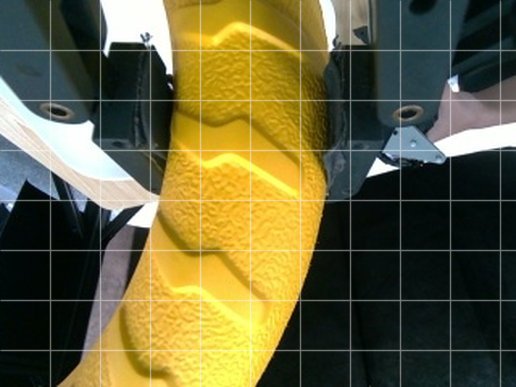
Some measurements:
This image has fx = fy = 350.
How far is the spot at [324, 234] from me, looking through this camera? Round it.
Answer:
55 in
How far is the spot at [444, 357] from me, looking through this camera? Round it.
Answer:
40 in
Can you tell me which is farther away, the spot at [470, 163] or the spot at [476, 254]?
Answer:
The spot at [470, 163]
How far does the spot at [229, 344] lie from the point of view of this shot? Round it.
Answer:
3 in
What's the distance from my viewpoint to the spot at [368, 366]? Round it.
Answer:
43 in
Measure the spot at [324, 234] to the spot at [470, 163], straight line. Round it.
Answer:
26 in
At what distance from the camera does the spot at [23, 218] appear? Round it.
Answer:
51 in
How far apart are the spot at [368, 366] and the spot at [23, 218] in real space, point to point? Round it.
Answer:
50 in
